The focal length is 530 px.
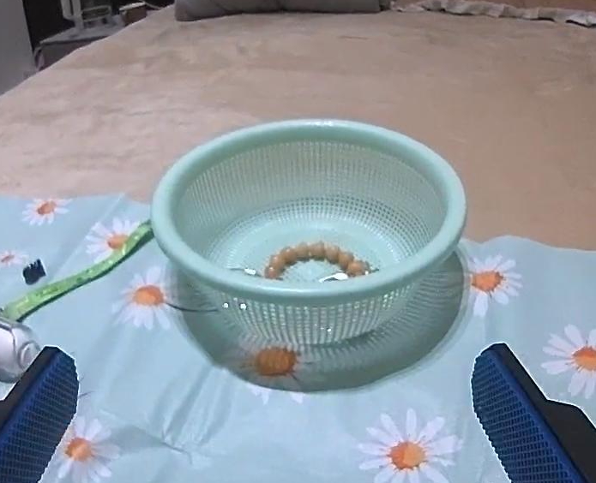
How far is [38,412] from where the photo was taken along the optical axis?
93 mm

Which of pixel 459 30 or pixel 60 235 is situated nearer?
pixel 60 235

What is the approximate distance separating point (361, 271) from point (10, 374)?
264 millimetres

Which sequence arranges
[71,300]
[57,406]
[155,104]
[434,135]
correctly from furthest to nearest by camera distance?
[155,104] > [434,135] > [71,300] > [57,406]

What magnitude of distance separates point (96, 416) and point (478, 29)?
112.8cm

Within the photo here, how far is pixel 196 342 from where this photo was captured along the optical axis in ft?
1.126

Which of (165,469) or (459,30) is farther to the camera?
(459,30)

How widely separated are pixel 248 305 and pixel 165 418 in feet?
0.277

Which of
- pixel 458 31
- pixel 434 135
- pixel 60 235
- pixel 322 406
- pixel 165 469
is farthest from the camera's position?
pixel 458 31

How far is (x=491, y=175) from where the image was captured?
508mm

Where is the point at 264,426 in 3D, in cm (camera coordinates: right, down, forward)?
(-1.8, 10.7, 29.2)

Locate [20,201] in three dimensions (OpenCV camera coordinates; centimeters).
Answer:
(-30.8, -4.1, 52.9)

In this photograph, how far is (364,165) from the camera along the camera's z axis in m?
0.435

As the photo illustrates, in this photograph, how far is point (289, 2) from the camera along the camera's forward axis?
1.346 metres

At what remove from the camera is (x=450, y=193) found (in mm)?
344

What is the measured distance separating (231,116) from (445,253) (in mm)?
451

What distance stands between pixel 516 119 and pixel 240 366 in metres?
0.497

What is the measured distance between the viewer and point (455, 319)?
34.7cm

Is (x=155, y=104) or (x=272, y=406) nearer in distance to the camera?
(x=272, y=406)

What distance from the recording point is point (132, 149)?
613mm

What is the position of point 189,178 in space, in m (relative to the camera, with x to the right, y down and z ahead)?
(-0.081, -0.047, 0.388)

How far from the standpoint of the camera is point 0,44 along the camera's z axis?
1.970 meters

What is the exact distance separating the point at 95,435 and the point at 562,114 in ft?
2.160
